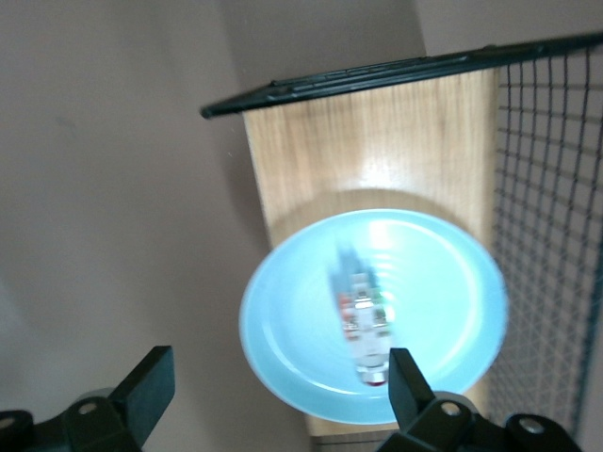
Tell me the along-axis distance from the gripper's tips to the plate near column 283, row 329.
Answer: 11.5 cm
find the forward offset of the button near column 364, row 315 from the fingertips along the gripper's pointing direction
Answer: 7.3 cm
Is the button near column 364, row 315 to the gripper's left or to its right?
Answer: Right
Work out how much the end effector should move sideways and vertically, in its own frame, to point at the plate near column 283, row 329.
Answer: Left 0.6 cm, down 2.4 cm
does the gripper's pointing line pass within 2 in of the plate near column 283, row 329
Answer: Yes
